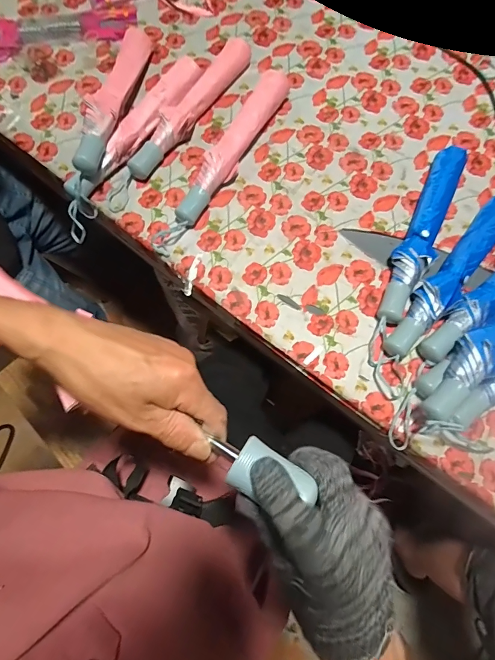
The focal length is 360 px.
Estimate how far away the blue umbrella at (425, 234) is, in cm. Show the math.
Edge pixels: (461, 147), (384, 319)
Real span: about 31.6 cm
Span in pixels = sqrt((461 - 384)^2 + (319 - 147)^2) = 188 px
Depth = focal length * real span / span in pixels = 360 * 31.6 / 188 = 60.5 cm
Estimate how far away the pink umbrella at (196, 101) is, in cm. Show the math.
Edge pixels: (245, 41), (131, 176)
Real span: about 32.8 cm
Span in pixels = sqrt((245 - 131)^2 + (176 - 41)^2) = 177 px
Depth = focal length * real span / span in pixels = 360 * 32.8 / 177 = 66.7 cm
